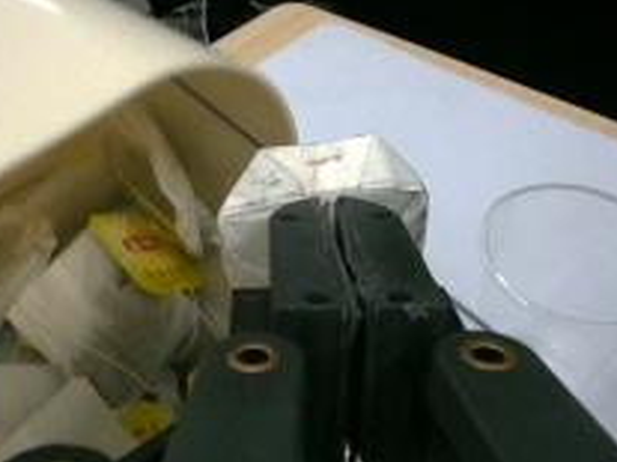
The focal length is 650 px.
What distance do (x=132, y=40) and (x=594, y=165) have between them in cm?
35.8

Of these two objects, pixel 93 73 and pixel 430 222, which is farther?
pixel 430 222

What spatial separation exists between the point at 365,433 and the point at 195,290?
4.41 inches

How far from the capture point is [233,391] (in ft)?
0.214

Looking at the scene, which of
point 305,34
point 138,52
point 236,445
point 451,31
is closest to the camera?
point 236,445

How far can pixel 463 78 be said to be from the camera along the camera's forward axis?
18.98 inches

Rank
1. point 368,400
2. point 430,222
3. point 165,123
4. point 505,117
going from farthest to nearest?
point 505,117
point 430,222
point 165,123
point 368,400

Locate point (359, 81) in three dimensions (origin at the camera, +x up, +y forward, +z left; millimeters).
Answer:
(112, 482, -37)

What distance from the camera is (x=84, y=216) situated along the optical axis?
19.3 centimetres

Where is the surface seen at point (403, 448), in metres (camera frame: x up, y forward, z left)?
(-0.028, 0.084, -0.012)

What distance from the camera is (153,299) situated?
17.3cm

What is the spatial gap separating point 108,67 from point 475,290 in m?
0.268

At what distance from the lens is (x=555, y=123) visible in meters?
0.443

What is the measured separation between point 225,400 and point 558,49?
1.173m

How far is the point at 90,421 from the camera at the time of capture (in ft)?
0.515

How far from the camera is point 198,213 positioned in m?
0.196

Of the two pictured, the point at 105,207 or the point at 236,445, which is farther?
the point at 105,207

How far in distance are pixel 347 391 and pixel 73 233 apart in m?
0.129

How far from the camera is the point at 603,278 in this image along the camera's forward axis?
0.910ft

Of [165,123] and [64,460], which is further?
[165,123]

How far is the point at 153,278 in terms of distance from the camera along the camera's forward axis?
176 mm

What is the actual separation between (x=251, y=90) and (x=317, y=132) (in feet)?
0.969

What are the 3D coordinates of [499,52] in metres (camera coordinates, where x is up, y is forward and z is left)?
(0.338, 1.221, -0.358)
